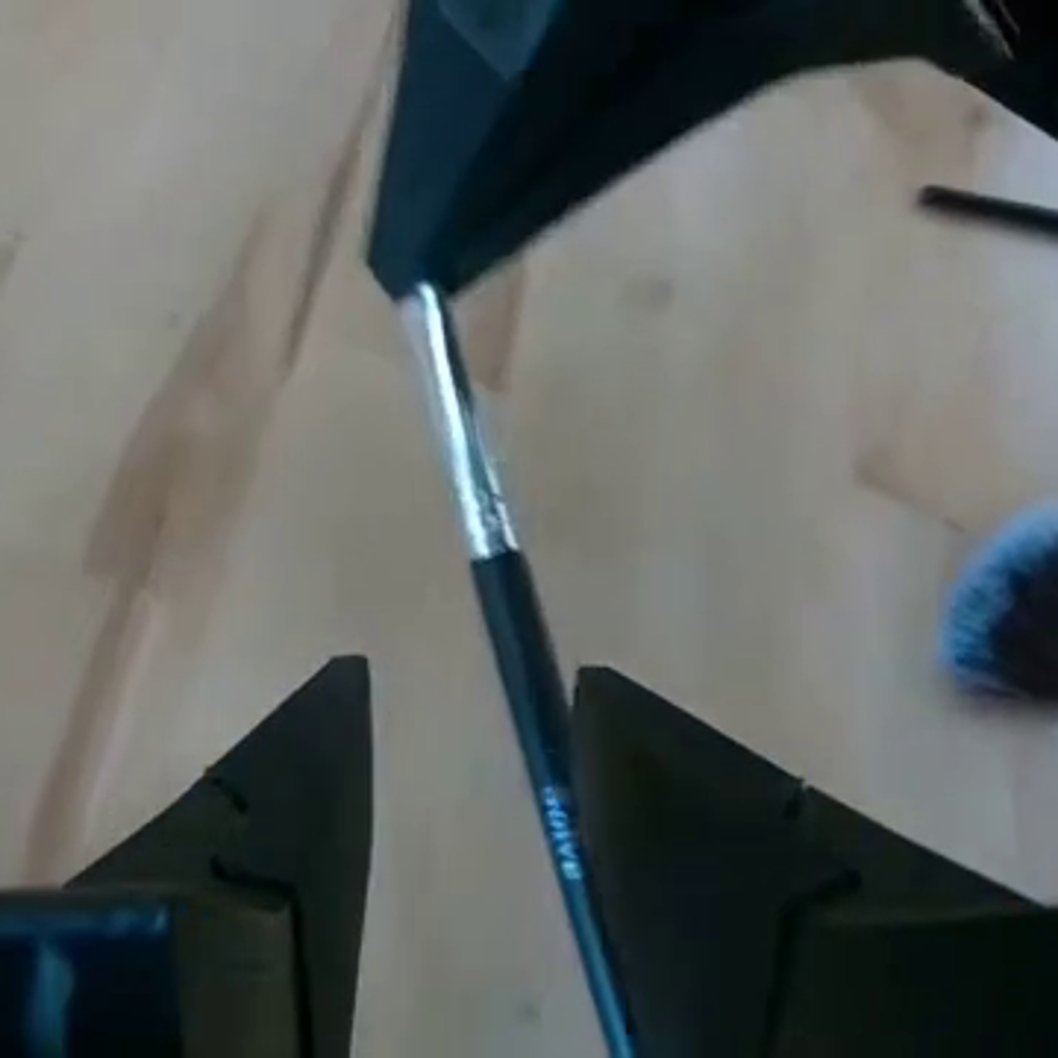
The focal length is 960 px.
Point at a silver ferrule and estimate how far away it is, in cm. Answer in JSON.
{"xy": [427, 310], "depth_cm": 12.8}
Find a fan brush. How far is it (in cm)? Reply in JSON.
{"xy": [1053, 630], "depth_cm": 20.7}
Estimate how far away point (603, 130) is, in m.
0.117
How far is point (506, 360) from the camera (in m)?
0.198
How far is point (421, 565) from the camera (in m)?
0.173
